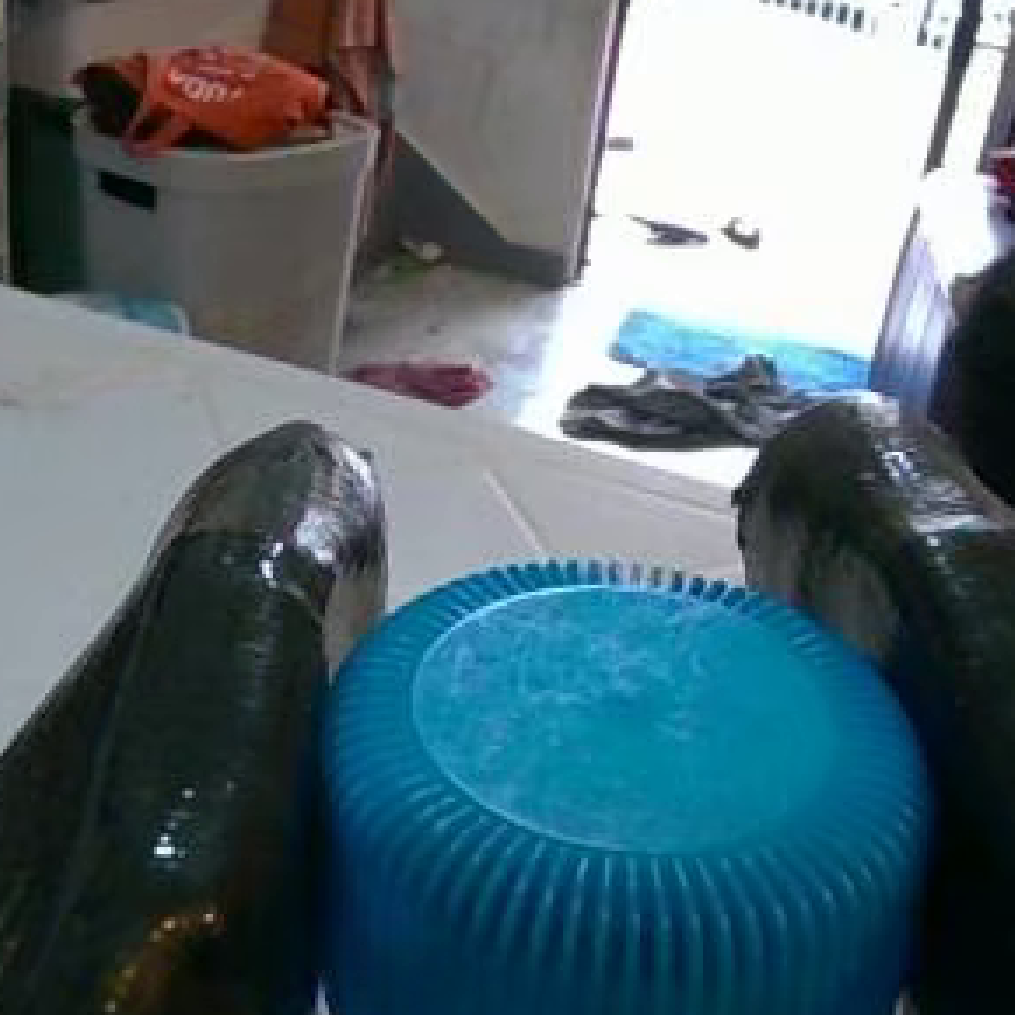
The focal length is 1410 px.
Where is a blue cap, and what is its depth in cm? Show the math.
Position in the image: (617, 862)
Opposite edges: (334, 878), (918, 878)
Span in pixels = 918 - 334 = 584 px
Actual span ~ 2.6 cm
Distance = focal length * actual span / span in pixels = 1410 * 2.6 / 584 = 6.3 cm
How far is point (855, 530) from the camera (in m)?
0.08
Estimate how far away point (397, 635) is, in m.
0.07
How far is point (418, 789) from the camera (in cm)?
6.4
